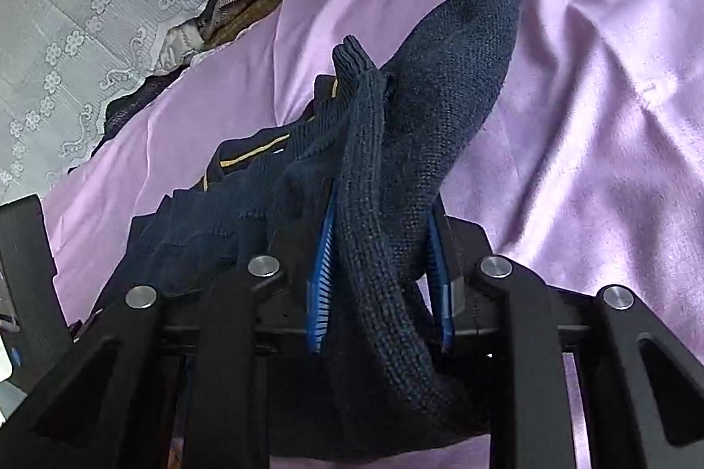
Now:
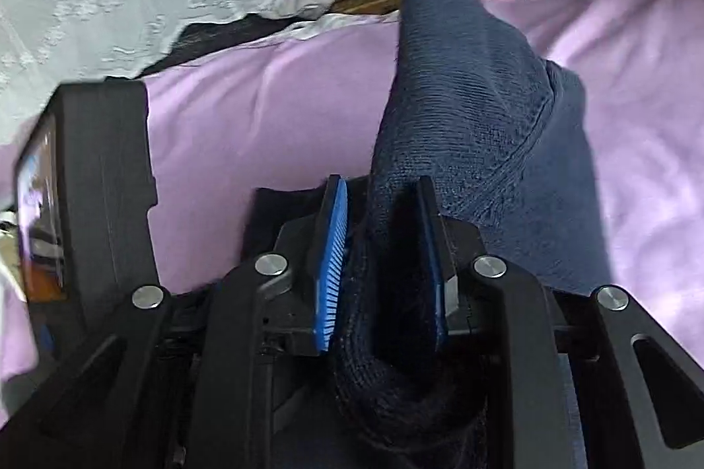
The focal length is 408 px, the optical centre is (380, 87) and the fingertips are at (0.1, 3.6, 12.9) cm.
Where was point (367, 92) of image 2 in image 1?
[205, 113]
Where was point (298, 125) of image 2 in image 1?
[172, 157]
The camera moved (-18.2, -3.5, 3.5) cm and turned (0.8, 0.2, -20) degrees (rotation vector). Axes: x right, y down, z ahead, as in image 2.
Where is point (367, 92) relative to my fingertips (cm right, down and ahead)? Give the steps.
Same point in image 1: (205, 113)
Lens distortion: too large to triangulate
Depth ≈ 38.4 cm
Right of the camera = (x − centre x) × depth ÷ focal length = (367 − 380) × 38.4 ÷ 408 = -1.2 cm
Down from the camera = (y − centre y) × depth ÷ focal length = (92 − 87) × 38.4 ÷ 408 = 0.5 cm
From the fingertips = (right, down, depth) − fingertips = (-1.2, 0.5, 38.4) − (0.1, 3.6, 12.9) = (-1.3, -3.1, 25.5) cm
Would closing now pinch that exact spot? no
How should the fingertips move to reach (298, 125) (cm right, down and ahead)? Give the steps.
Same point in image 1: (172, 157)
Lens distortion: too large to triangulate
Depth ≈ 38.3 cm
Right of the camera ≈ -7.9 cm
Down from the camera ≈ 3.6 cm
From the fingertips = (right, down, depth) − fingertips = (-7.9, 3.6, 38.3) − (0.1, 3.6, 12.9) = (-8.0, 0.0, 25.4) cm
Would closing now pinch that exact spot? no
